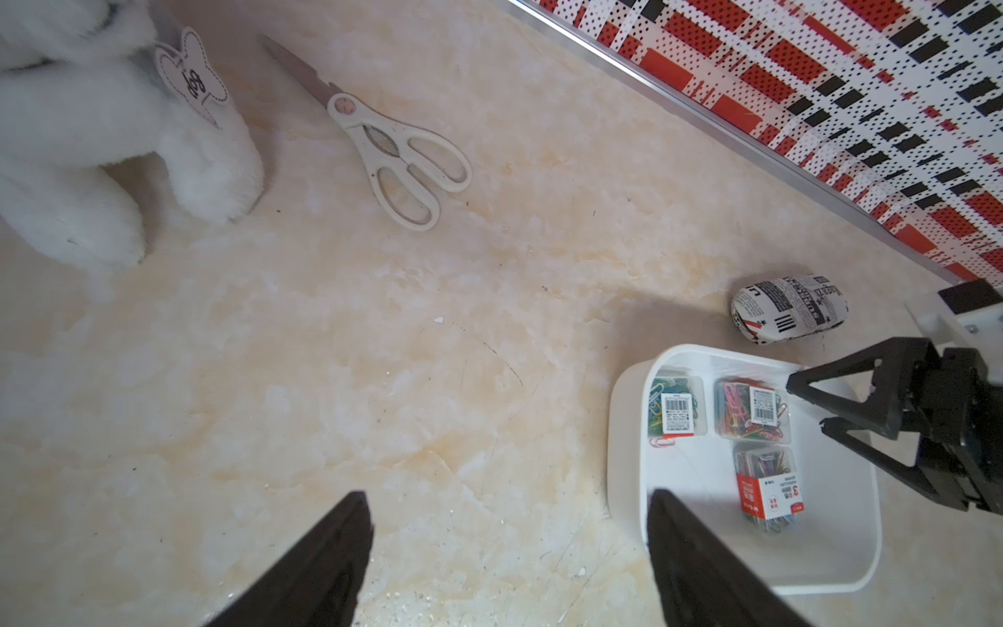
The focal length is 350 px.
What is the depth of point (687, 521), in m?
0.080
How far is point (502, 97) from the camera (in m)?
0.347
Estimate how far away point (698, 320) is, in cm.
36.8
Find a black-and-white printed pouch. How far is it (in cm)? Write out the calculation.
Position in the image: (787, 309)
Edges: (782, 277), (794, 338)
Span in pixels = √((794 − 782)² + (338 − 277)²) = 62 px
Real span ≈ 6.6 cm
Distance = focal length × real span / span in pixels = 350 × 6.6 / 62 = 37.3 cm
